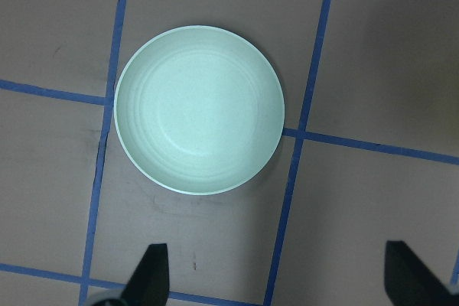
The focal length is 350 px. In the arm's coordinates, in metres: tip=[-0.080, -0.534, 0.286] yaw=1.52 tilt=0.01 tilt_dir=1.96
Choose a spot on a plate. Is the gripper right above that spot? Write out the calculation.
Plate: at (200, 101)
Spot straight below the gripper: (254, 147)
Error right in the image ~ -0.067 m
Error up in the image ~ 0.058 m
Image right, in the arm's axes = (cos(yaw), sin(yaw)) = (cos(1.52), sin(1.52)) = (0.051, 0.999)
Image up, in the arm's axes = (-sin(yaw), cos(yaw)) = (-0.999, 0.051)
Move = error right * image right + error up * image up = -0.067 * (0.051, 0.999) + 0.058 * (-0.999, 0.051) = (-0.061, -0.064) m
Goal = tip + move = (-0.080, -0.534) + (-0.061, -0.064) = (-0.141, -0.598) m
Distance to move = sqrt((-0.061)**2 + (-0.064)**2) = 0.088 m
Lined up (within 0.02 m)? 0.088 >= 0.02, so no
